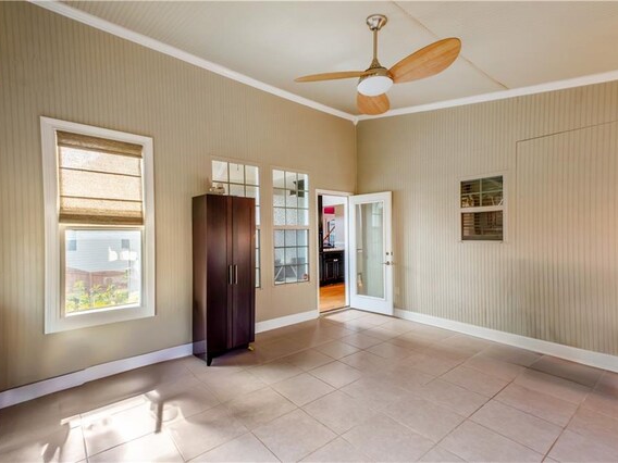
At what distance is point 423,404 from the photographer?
2766 millimetres

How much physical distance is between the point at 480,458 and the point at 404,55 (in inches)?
149

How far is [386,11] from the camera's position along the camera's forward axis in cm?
287

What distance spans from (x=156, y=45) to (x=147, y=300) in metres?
2.90

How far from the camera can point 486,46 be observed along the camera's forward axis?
10.8 feet

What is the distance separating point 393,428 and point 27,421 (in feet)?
9.58

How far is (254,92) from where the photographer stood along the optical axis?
4.50 meters

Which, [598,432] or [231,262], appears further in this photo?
[231,262]

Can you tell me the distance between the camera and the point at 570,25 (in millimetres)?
2915

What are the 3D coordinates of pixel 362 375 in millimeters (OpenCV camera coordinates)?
(557, 1510, 3307)

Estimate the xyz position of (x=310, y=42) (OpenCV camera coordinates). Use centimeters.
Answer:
(1, -205, 341)

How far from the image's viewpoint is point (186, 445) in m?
2.22

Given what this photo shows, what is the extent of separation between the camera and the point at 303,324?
5.04 metres

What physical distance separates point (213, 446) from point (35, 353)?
198cm

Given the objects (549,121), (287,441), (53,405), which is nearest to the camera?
(287,441)

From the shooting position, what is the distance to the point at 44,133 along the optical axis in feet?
9.31

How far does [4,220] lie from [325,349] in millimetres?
3571

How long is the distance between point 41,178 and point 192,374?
94.9 inches

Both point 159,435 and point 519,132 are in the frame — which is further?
point 519,132

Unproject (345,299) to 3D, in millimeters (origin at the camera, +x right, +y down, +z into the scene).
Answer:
(738, 1405, 6503)

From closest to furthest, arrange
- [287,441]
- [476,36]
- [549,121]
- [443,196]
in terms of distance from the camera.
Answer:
[287,441]
[476,36]
[549,121]
[443,196]

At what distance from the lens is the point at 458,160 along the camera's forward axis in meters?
4.69
